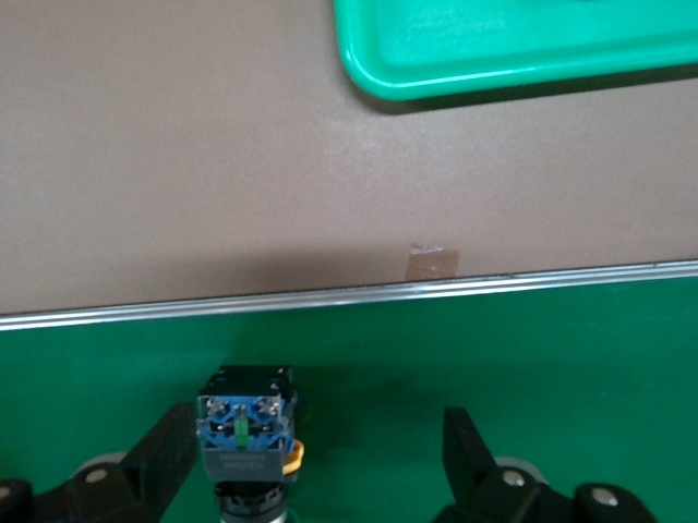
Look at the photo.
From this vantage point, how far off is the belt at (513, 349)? 18.5 cm
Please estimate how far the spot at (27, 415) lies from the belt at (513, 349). 22.7 cm
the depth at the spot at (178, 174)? 24.8 cm
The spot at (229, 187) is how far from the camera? 24.8 cm
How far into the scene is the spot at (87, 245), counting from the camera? 25.6 cm
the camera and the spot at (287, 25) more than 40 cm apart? no
